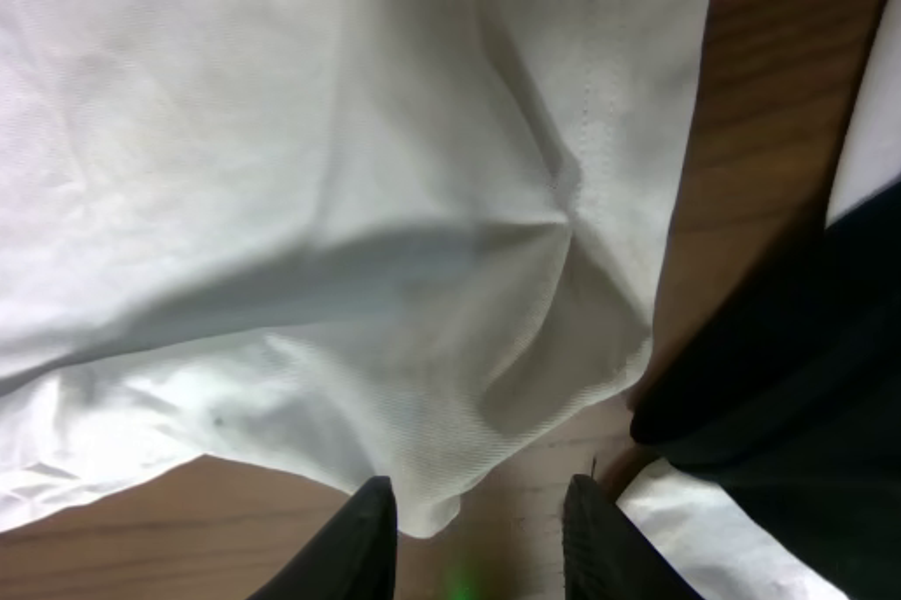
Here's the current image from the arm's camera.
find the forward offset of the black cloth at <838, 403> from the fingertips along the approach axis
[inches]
1.9 in
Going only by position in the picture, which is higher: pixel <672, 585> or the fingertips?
the fingertips
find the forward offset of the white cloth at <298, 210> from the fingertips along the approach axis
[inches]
2.6 in
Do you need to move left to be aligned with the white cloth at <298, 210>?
yes
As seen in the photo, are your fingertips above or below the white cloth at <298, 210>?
below
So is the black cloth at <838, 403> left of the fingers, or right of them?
right
